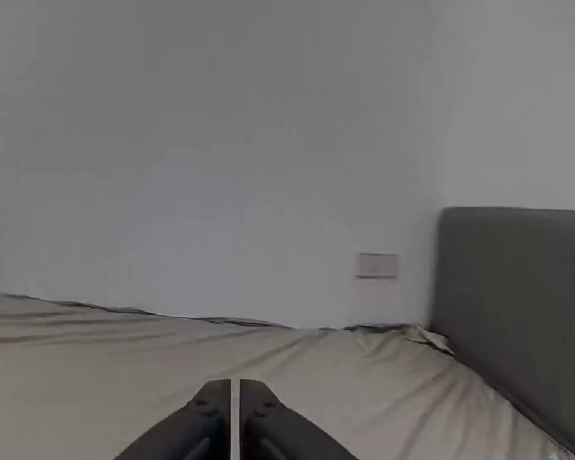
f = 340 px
Estimate the true distance between the surface at x=8, y=104 and the surface at x=169, y=183.
0.91 metres.

How far would I have to move to get from the surface at x=372, y=152 to the surface at x=289, y=79 in a straight line?
0.43 metres.

How far off is the surface at x=335, y=340 from whoever took this picture?
1.21 metres.

Please tell me the depth of the surface at x=372, y=152 as seen from the camera.
1.31 metres.

What's the depth to the surface at x=292, y=64?
1.26 metres.

How far is the surface at x=289, y=79 from where the picture was taken?
1.26 metres.

If you stretched a string from the surface at x=154, y=25 straight to the surface at x=292, y=64, how long would it be?
0.60 metres.

Depth of the surface at x=8, y=104 from the viewer?
1.15 metres.

